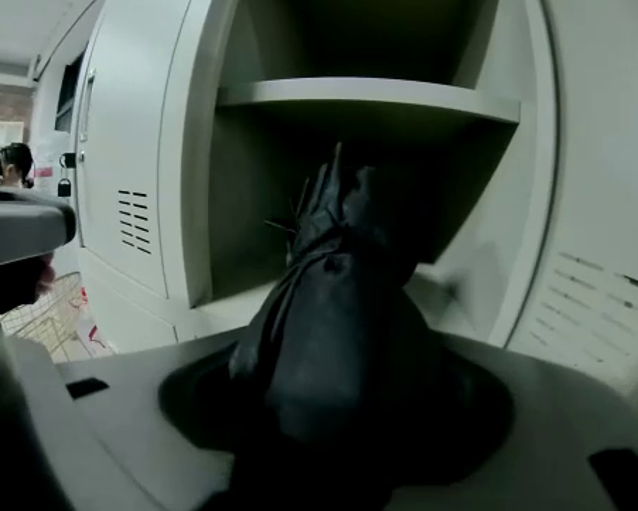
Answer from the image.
> Depth reading at the shelf near (x=367, y=98), in centimeters? Leave out the unit.
13.8
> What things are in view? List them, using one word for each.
umbrella, locker, shelf, padlock, person, basket
> The point at (x=507, y=213) is how far from the camera, in centimeters? Leave out the unit.
13.6
> Figure out whether the point at (x=304, y=67) or the open locker near (x=204, y=146) is nearer the camera.
open locker near (x=204, y=146)
> Report the depth value at the point at (x=490, y=266). I need it in centimeters. Leave out the unit.
15.9
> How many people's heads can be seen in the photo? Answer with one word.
One
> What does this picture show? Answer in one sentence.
A black folded umbrella is held in front of an open, pale locker with a shelf inside, and a person is partly visible in the background on the left.
